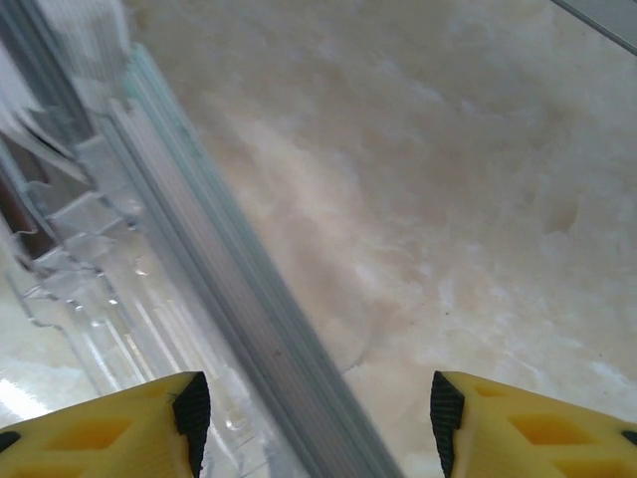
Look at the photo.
From where the camera sits, does pixel [461, 429] lie nearer than pixel [246, 275]? Reply YES or NO.
Answer: YES
Pixel [461, 429] and pixel [565, 351]: distance? A rough figure will do.
Answer: 13 cm
Please tell me the depth of pixel [565, 351] as seen from the camera. A rough figure will do.
Answer: Depth: 18 cm.
Depth to pixel [227, 101], please. A rough figure will do.
Answer: It's roughly 18 cm from the lens.
